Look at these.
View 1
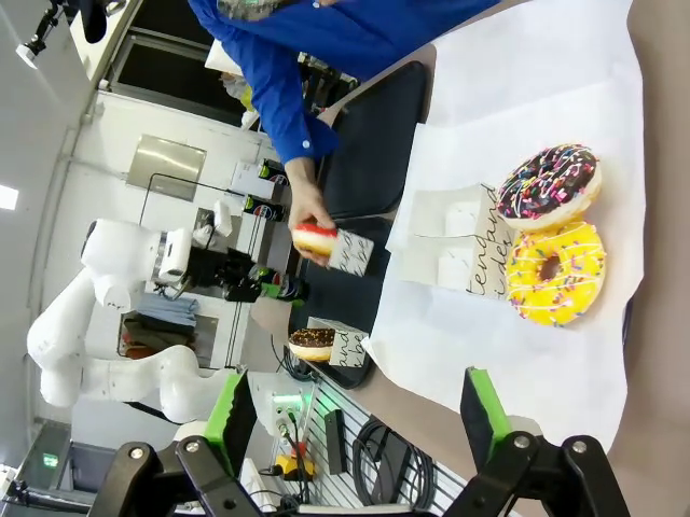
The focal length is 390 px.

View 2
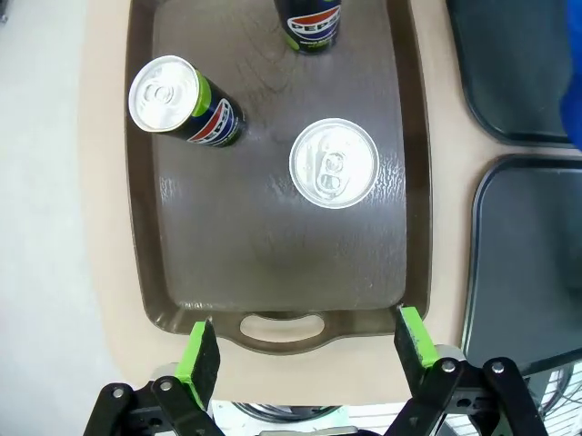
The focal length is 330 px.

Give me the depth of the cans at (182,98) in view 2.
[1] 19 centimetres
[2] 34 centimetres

1

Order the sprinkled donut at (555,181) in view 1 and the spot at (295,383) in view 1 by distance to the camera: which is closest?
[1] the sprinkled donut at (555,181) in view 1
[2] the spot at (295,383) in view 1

1

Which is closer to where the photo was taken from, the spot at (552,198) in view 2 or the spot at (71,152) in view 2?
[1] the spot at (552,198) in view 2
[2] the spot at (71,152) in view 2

1

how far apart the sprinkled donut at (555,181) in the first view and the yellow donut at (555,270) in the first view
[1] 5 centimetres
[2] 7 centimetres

2

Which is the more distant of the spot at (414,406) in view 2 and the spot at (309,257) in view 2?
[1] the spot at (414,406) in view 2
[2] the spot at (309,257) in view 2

2

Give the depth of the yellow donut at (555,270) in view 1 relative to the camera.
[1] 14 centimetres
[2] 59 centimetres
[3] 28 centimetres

3

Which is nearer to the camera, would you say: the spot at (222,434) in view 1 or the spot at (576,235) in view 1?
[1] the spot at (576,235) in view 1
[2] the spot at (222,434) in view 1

2

